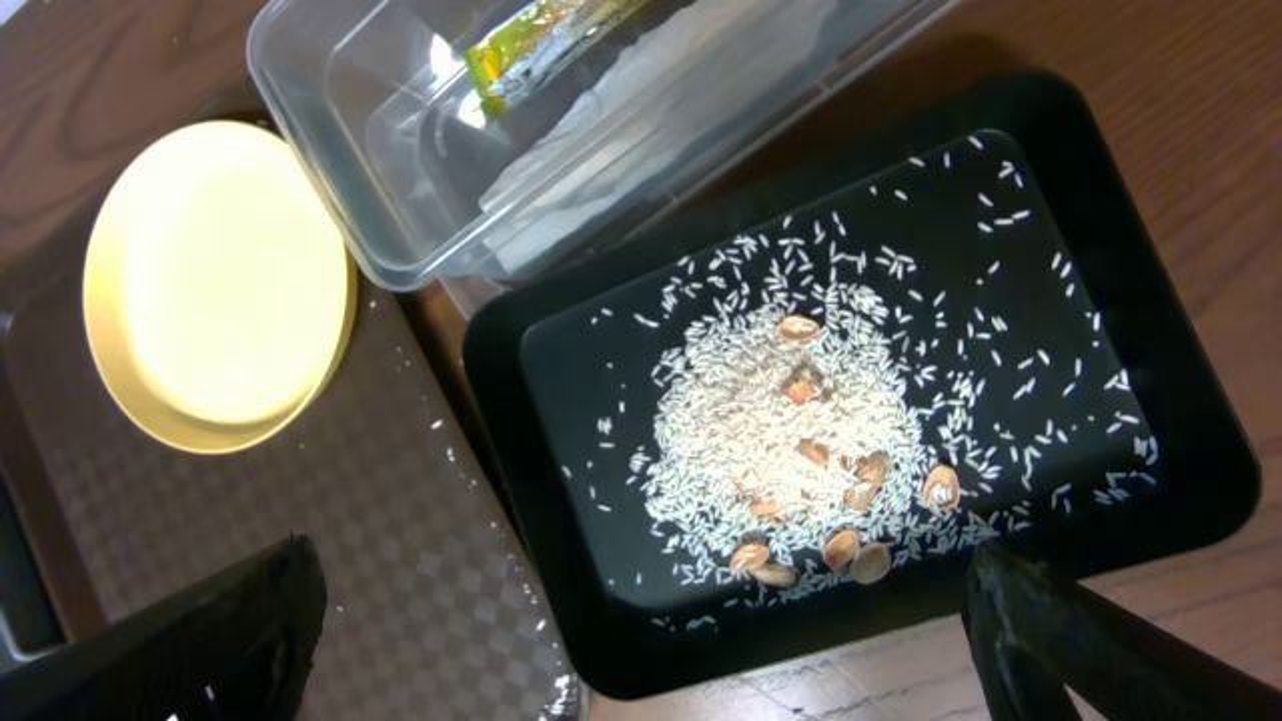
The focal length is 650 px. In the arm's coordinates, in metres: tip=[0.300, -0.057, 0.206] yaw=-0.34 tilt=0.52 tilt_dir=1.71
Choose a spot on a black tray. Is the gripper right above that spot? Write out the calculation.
Black tray: pixel (637, 659)
Where the gripper would land: (755, 447)
Error right in the image ≈ -0.054 m
Error up in the image ≈ -0.103 m
Image right, in the arm's axes = (cos(yaw), sin(yaw)) = (cos(-0.34), sin(-0.34)) = (0.943, -0.333)
Image up, in the arm's axes = (-sin(yaw), cos(yaw)) = (0.333, 0.943)
Move = error right · image right + error up · image up = -0.054 · (0.943, -0.333) + (-0.103) · (0.333, 0.943) = (-0.085, -0.079) m
Target = tip + move = (0.300, -0.057) + (-0.085, -0.079) = (0.215, -0.136) m
Length of the move = √((-0.085)² + (-0.079)²) = 0.116 m
Lined up (within 0.02 m)? 0.116 ≥ 0.02, so no
